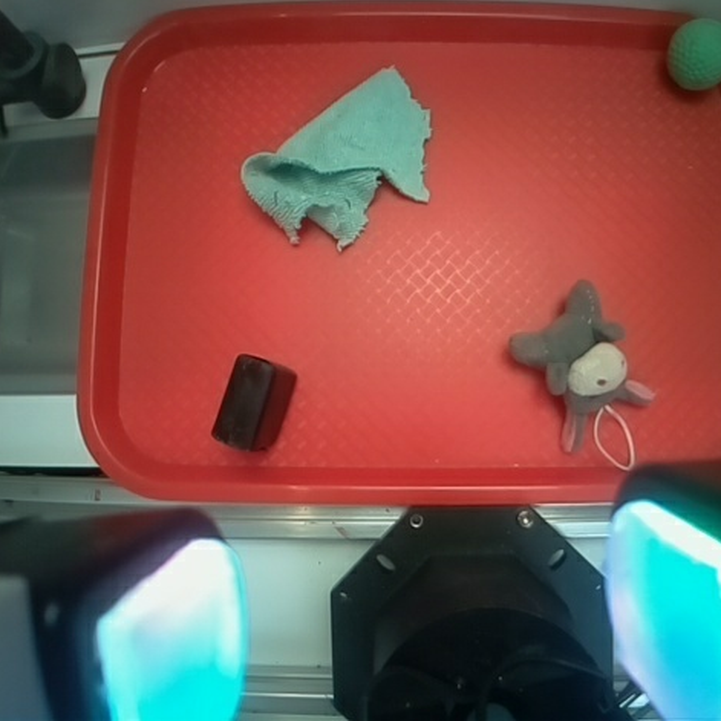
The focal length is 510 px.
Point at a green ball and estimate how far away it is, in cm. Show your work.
Pixel: (701, 55)
Edge pixels: (702, 19), (702, 91)
Span in pixels = 91 - 19 = 72 px
True span ~ 4.5 cm
Distance from the camera = focal length * true span / span in pixels = 510 * 4.5 / 72 = 31.9 cm
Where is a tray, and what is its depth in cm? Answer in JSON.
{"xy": [470, 215], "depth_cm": 32.8}
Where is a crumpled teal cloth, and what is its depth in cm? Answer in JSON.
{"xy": [339, 164], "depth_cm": 32.2}
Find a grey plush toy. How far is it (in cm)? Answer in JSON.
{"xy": [587, 354], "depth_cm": 28.2}
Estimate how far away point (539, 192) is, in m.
0.331
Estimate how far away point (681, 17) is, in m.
0.321
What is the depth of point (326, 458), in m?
0.308
